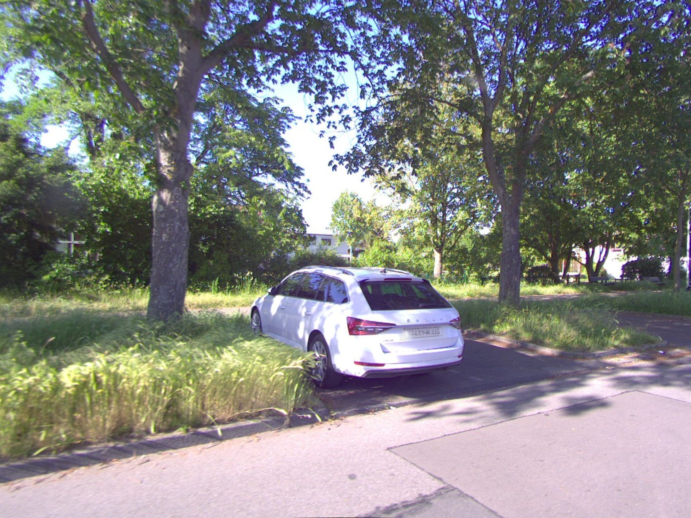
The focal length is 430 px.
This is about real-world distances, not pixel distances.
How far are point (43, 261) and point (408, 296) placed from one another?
13020 mm

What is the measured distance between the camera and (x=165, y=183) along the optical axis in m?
6.43

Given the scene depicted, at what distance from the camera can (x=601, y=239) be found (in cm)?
2835

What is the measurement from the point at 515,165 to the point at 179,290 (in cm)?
794

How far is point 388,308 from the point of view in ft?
16.0

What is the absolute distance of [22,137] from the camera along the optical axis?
552 inches

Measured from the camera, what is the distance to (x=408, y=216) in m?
23.2

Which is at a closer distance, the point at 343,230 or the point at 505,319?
the point at 505,319

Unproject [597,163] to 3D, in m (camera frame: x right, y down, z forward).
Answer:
(7.35, -2.66, 12.34)

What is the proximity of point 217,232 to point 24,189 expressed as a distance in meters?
5.89

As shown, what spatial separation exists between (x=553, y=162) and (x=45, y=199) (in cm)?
1455

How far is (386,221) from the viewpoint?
2091 centimetres

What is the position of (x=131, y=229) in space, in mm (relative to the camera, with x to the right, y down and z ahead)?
(-7155, -938, 14294)

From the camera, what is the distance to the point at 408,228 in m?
22.6

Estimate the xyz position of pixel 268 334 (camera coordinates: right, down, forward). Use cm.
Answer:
(-132, 123, 726)

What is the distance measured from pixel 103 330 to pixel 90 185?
857 centimetres

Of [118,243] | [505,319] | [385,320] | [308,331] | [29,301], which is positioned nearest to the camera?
[385,320]

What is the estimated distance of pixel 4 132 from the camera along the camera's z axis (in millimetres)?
13968

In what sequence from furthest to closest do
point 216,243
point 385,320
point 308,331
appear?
point 216,243 > point 308,331 > point 385,320

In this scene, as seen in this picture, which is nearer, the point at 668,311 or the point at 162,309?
the point at 162,309

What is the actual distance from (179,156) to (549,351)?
7.09m

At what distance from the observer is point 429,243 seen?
22395 mm
